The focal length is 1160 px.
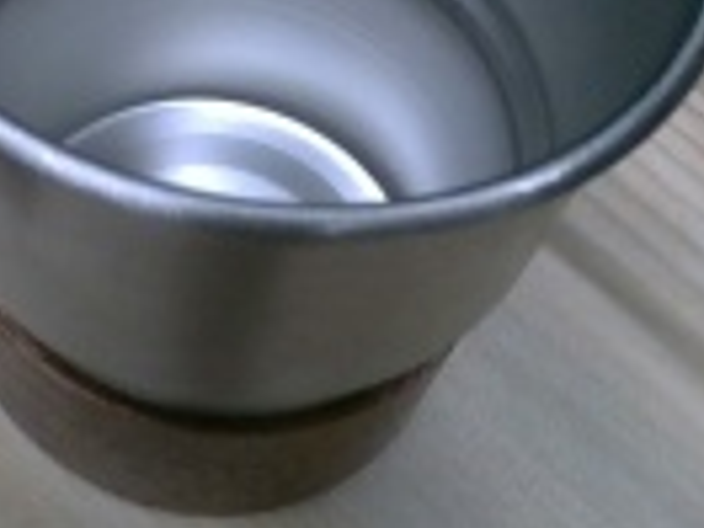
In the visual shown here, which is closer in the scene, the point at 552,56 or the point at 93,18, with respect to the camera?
the point at 552,56

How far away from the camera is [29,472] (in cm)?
15.1

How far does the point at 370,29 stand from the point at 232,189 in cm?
3.3

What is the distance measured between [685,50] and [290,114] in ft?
0.310

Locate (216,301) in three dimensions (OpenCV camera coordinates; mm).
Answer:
(-11, 3, 91)

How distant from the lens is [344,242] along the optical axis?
0.082 meters

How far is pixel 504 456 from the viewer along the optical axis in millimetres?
166

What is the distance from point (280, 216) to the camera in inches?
3.12

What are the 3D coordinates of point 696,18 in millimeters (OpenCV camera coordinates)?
(27, -20, 95)

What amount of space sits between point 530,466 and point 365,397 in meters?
0.045

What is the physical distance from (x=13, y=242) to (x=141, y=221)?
19mm

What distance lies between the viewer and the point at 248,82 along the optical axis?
176 millimetres

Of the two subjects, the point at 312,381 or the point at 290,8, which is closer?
the point at 312,381

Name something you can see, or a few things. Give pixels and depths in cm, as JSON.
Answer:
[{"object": "cup", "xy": [280, 18], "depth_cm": 16.4}]

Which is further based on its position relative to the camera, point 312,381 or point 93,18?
point 93,18

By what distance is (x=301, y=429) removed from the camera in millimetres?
128

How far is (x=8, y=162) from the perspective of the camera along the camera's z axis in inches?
3.06

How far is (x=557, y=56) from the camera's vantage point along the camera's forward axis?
13.2 centimetres
